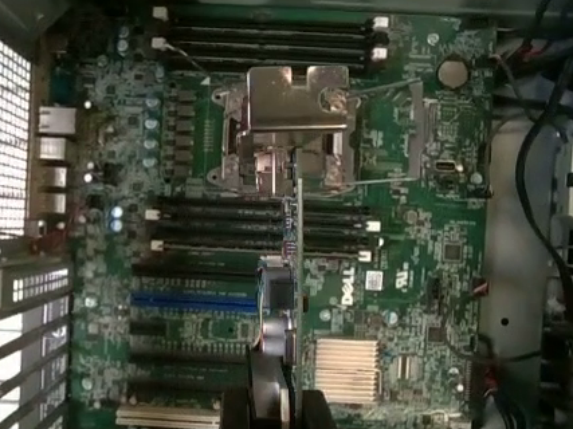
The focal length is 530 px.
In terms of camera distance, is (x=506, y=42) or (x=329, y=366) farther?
(x=506, y=42)

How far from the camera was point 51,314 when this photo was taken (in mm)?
318

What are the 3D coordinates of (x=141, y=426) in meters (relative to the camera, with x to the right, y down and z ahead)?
(-0.100, 0.148, 0.352)

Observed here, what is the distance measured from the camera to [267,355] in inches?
5.73

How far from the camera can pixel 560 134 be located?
1.271ft

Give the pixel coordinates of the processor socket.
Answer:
(295, 117)

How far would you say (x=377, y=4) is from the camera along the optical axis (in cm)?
36.9

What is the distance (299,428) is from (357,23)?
306mm

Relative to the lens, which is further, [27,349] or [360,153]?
[360,153]

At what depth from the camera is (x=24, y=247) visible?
0.312m

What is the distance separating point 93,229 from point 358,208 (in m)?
0.184

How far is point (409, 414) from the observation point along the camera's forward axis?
368mm

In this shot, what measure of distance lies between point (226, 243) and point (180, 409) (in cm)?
12.0

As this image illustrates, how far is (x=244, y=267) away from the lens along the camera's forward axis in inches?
14.28

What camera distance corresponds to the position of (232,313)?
36.2 centimetres

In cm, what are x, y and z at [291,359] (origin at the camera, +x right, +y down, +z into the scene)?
(0.1, 4.0, 14.3)

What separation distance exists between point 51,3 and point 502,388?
38.3 centimetres

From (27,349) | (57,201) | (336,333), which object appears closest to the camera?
(27,349)
